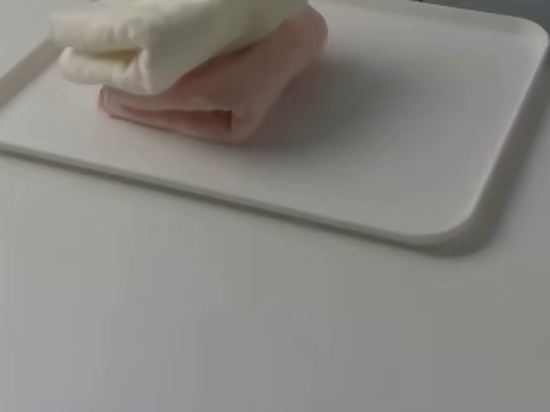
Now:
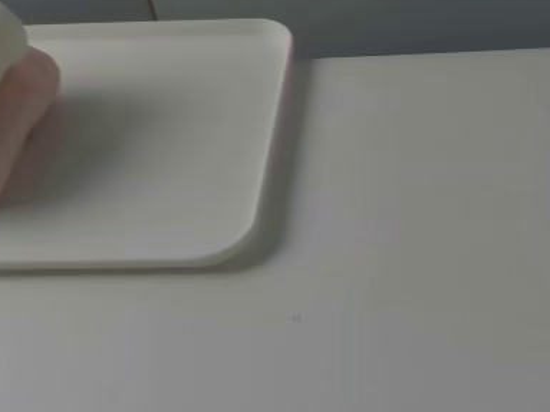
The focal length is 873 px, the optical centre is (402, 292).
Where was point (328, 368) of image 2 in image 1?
[510, 371]
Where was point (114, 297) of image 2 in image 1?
[328, 252]
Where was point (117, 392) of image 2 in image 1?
[311, 340]
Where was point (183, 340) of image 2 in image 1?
[381, 308]
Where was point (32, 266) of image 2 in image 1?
[264, 205]
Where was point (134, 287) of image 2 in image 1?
[348, 247]
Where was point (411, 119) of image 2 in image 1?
out of view
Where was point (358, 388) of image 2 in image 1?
[536, 399]
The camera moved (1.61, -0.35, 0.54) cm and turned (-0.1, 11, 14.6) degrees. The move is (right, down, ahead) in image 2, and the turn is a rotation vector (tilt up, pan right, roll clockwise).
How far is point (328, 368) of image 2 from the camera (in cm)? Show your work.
Match in image 1: (510, 371)
Lens distortion: small
With the camera's turn undone = (510, 371) rotated by (0.1, -11, -14.6) degrees = (360, 361)
Shift in x = 360 - 328 = 32 px
Pixels from centre = 360 - 402 = -42 px
Depth = (focal length * move right - pixels from centre * move ahead) / shift = (873 * 1.61 - (-42) * 0.54) / 32 = (1405.53 - (-22.68)) / 32 = 1428.21 / 32 = 44.6 cm
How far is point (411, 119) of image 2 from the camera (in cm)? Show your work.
Match in image 1: out of view, so can't triangulate
Depth by eye: about 59.8 cm
